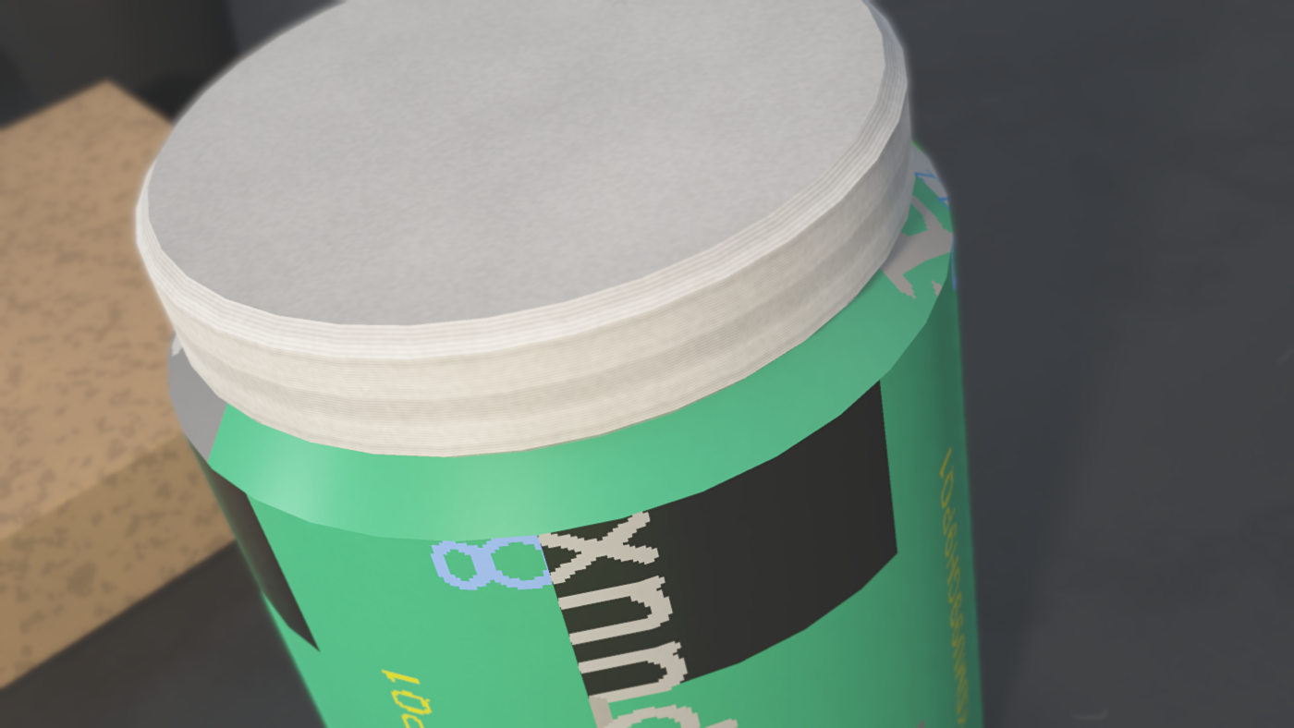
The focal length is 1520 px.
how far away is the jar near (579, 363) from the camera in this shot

The jar near (579, 363) has a depth from the camera of 126 mm.

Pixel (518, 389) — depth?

The z-distance from the camera to pixel (518, 389) is 127 mm.

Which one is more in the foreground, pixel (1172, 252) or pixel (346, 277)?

Weighing pixel (1172, 252) against pixel (346, 277) for camera distance, the nearer is pixel (346, 277).

